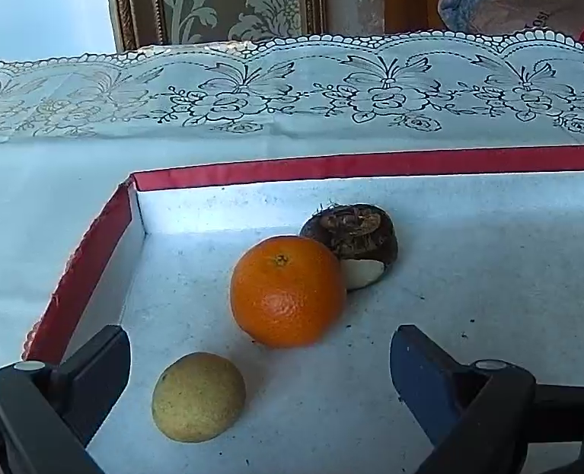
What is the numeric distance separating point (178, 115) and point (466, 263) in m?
0.251

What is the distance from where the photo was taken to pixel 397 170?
27.1 centimetres

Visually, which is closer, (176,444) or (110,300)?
(176,444)

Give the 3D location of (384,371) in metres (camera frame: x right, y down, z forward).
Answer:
(0.034, 0.049, 0.203)

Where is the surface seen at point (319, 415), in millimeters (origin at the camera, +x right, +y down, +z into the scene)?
(10, 61, 188)

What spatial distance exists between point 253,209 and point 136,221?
0.186ft

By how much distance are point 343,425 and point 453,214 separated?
135 millimetres

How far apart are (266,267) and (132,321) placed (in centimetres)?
6.6

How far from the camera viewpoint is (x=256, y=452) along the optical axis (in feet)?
0.578

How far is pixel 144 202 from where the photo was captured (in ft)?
0.887

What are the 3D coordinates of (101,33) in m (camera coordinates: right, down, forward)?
(-0.270, -0.288, 0.744)

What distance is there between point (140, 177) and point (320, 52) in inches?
11.77

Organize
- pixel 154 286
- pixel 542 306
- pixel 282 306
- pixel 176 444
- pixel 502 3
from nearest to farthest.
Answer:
pixel 176 444
pixel 282 306
pixel 542 306
pixel 154 286
pixel 502 3

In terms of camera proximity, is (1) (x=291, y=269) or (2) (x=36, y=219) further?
(2) (x=36, y=219)

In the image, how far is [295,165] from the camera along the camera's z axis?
27.1cm

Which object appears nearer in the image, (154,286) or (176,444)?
(176,444)

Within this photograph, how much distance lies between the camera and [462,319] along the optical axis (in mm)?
222

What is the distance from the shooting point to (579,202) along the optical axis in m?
0.276

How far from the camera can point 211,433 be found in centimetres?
17.3

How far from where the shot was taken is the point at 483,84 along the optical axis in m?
0.445

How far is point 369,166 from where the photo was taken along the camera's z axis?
27.1 cm

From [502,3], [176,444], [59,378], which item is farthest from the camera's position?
[502,3]

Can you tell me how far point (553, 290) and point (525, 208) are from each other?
0.061 m
